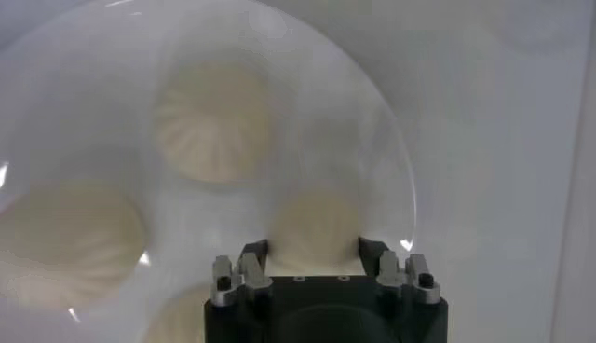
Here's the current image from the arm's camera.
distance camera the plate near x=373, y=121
23.3 centimeters
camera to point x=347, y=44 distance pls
24.4 centimeters
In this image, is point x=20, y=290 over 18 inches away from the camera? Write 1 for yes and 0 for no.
0
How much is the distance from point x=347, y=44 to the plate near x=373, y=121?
6.7 centimeters
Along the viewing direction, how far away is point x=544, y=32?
29.0 centimeters
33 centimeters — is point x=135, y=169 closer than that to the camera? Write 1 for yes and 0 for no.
1
